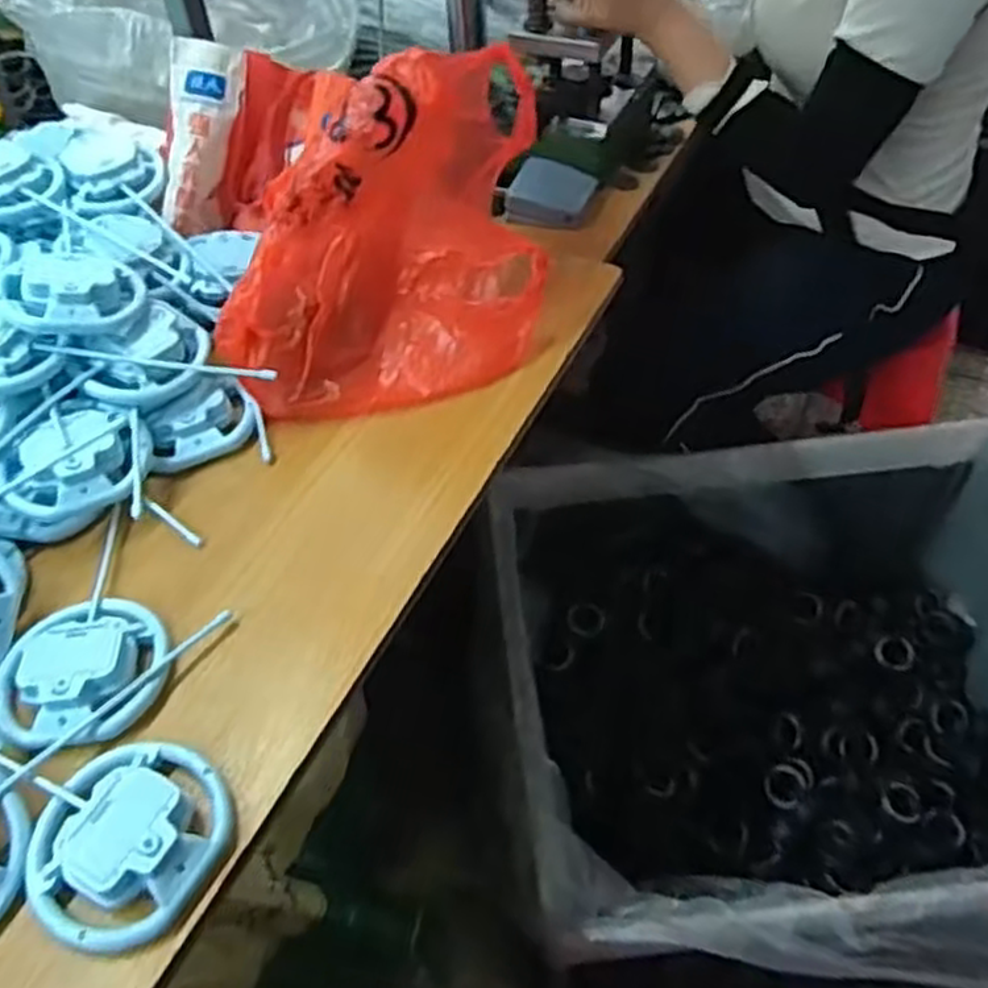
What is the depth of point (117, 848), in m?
0.464
